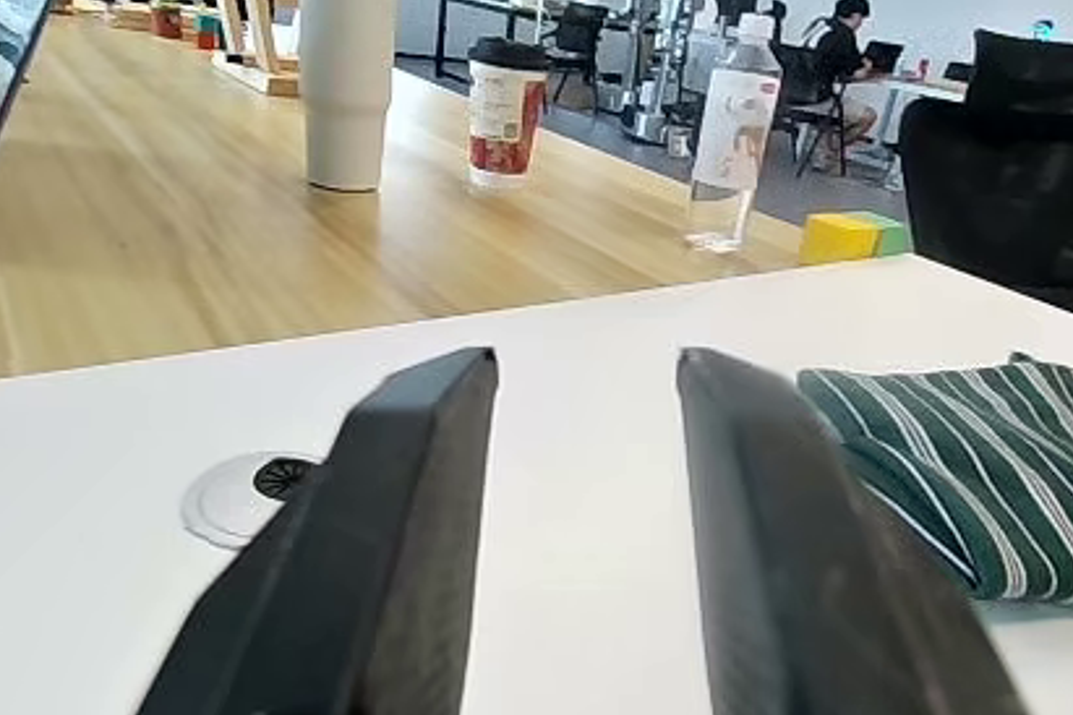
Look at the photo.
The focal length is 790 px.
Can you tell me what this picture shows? Two black gripper fingers reach over a white table beside a wooden one holding drinks containers, with an office-like room and a seated person behind.
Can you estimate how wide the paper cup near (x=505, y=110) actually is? 6.8 cm
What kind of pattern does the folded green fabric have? White stripes
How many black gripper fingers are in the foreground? There are two black gripper fingers.
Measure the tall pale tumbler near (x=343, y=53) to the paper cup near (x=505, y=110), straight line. 17.2 cm
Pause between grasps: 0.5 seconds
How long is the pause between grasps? 0.5 seconds
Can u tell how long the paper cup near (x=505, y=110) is 13.2 cm
